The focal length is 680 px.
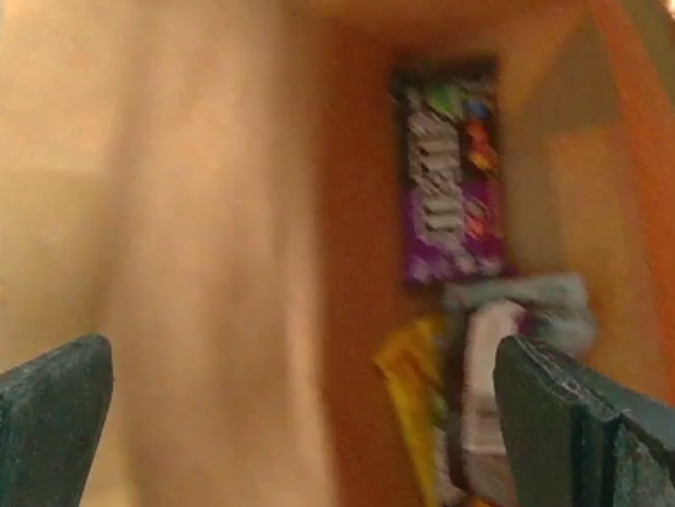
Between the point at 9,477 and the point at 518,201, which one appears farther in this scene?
the point at 518,201

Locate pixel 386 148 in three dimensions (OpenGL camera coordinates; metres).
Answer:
(0.028, 0.060, -0.387)

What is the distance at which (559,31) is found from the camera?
14.73 inches

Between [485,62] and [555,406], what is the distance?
31.5 centimetres

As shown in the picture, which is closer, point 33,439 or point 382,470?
point 33,439

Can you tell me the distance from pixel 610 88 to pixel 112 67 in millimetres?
256

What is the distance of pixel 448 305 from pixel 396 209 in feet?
0.201

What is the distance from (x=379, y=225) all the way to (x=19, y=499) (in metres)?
0.286

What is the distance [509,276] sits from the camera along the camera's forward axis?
1.205ft

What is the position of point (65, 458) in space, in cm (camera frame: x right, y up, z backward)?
(-4.9, -3.7, -12.1)

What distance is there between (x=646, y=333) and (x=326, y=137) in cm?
19.2

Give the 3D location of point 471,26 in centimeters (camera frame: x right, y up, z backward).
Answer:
(7.6, 12.8, -38.3)

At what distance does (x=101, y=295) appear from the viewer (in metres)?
0.233

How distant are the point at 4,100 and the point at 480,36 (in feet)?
0.906

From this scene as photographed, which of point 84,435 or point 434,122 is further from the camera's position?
point 434,122

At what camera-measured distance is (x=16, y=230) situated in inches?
7.96

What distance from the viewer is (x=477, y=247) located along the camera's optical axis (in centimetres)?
37.1

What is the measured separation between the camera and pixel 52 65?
0.207 m

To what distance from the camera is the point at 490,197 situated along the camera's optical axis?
37.4 centimetres

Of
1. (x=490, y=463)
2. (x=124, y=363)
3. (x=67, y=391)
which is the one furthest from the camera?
(x=490, y=463)

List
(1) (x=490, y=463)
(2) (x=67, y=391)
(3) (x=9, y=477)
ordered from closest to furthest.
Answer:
(3) (x=9, y=477)
(2) (x=67, y=391)
(1) (x=490, y=463)

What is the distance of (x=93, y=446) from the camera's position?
13.6cm

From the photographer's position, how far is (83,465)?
13.0cm
